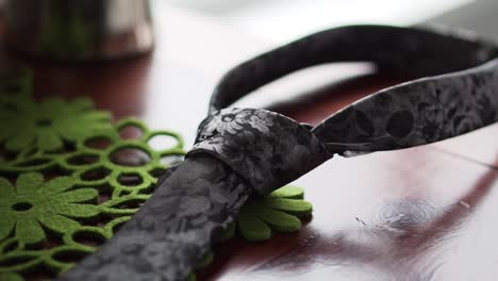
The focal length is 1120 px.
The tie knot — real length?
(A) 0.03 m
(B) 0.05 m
(B) 0.05 m
